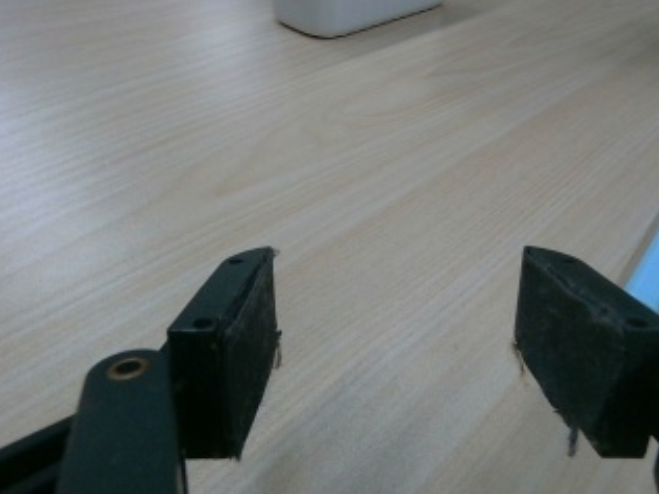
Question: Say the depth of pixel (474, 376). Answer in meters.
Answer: Around 0.131 m

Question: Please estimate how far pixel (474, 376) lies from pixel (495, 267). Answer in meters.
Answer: Around 0.047 m

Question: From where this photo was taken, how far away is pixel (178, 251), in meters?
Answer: Around 0.167 m

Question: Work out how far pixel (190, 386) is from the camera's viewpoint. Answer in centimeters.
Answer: Around 7.1 cm

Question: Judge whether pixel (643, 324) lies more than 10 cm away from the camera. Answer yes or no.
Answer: No

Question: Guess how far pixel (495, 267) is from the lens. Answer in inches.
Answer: Around 6.4 in

